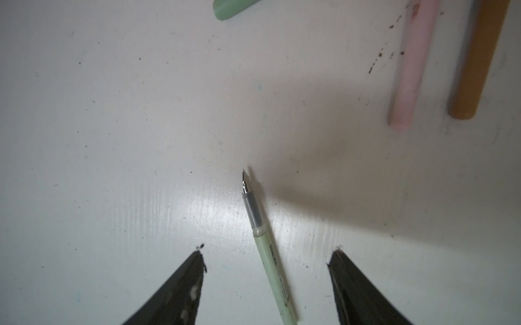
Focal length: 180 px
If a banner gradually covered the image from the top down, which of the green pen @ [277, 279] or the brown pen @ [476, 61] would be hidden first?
The brown pen.

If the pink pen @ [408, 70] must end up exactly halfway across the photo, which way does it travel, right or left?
Left.

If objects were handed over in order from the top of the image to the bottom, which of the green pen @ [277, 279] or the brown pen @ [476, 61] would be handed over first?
The brown pen.

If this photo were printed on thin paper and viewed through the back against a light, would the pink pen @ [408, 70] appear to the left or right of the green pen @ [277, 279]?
Left.

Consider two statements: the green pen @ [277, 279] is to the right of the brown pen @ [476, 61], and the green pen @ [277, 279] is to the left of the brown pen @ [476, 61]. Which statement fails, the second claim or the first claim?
The first claim.

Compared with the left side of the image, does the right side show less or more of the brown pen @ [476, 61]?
More.

